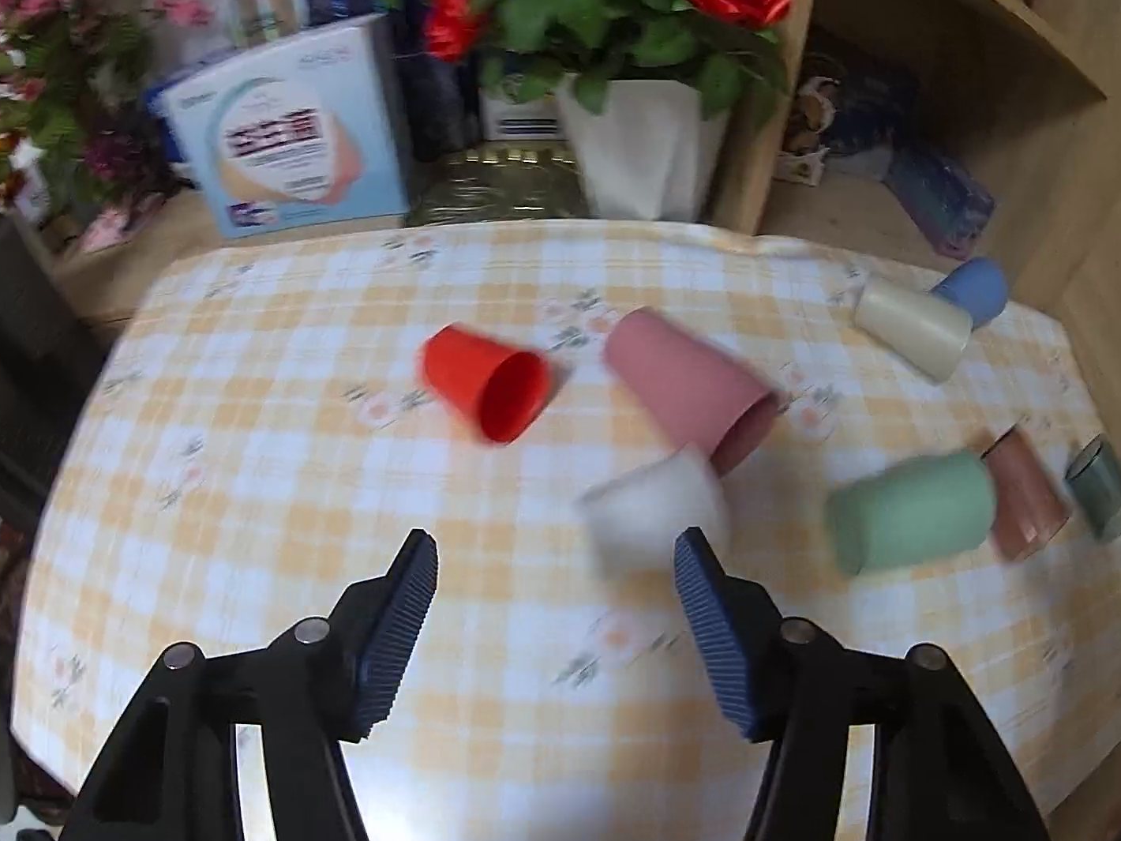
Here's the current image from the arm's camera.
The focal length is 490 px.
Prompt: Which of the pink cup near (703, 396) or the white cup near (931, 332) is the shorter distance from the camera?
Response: The pink cup sits closer.

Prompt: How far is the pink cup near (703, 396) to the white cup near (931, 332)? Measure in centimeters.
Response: Close to 24.1 cm.

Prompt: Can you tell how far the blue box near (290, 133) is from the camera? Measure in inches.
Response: Looks like 15.8 in.

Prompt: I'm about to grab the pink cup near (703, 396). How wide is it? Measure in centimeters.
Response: It's about 5.7 cm across.

